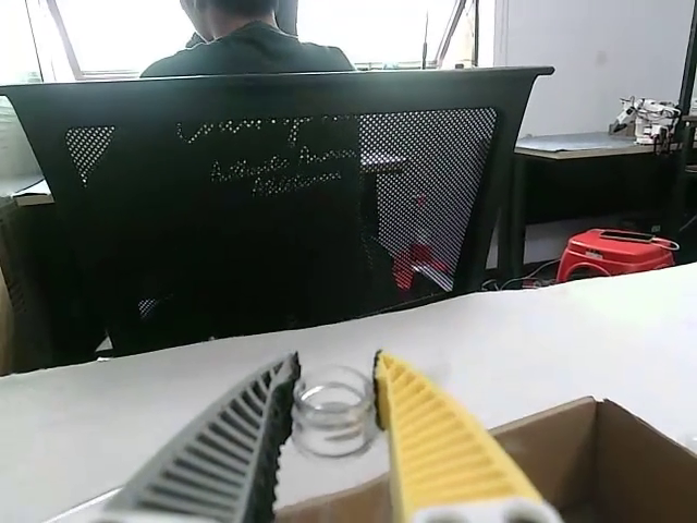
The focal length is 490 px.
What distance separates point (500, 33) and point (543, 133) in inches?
18.52

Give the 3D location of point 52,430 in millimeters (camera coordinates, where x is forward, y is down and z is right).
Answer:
(277, 95, -167)

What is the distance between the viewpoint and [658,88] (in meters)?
2.16

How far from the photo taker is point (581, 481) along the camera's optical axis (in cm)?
20.9

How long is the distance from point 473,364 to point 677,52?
2.44m

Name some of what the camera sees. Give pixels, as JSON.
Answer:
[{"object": "clear bottle", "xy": [334, 410]}, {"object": "black mesh chair", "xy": [283, 208]}]

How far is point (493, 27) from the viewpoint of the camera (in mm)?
2019

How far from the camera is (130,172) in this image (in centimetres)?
42.1

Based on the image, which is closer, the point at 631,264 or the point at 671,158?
the point at 631,264

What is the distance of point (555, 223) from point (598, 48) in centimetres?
75.6

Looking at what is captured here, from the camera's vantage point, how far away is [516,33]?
2.02 meters

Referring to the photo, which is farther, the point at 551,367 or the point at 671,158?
the point at 671,158

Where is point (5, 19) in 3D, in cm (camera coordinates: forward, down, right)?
(154.2, -77.3, -108.9)

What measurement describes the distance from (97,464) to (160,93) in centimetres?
26.7

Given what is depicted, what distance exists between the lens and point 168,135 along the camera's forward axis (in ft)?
1.33

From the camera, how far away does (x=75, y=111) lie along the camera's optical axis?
382 millimetres

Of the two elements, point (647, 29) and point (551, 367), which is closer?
point (551, 367)

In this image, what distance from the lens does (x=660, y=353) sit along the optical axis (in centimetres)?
32.7
